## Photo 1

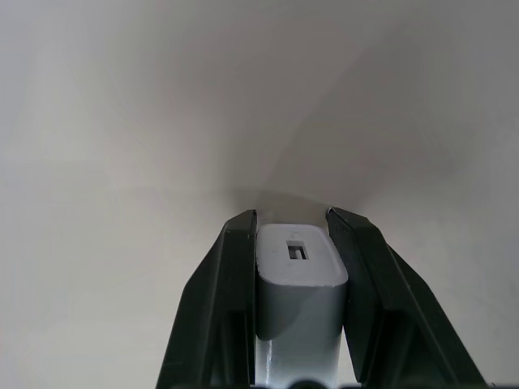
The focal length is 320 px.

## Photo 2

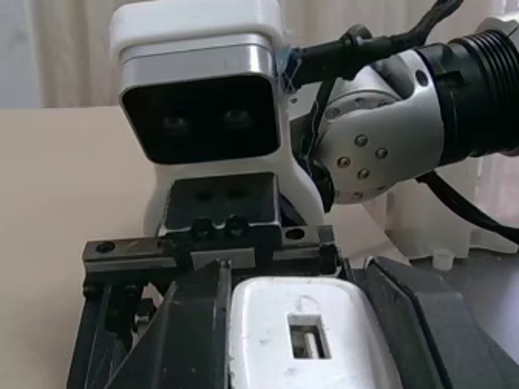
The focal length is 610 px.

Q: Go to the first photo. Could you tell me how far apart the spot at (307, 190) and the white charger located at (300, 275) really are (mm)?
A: roughly 35 mm
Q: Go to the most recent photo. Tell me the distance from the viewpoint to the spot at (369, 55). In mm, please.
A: roughly 189 mm
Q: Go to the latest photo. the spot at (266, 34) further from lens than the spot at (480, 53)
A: no
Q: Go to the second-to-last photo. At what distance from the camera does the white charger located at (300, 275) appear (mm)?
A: roughly 73 mm
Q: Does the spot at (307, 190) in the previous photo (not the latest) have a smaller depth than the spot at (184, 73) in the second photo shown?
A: yes
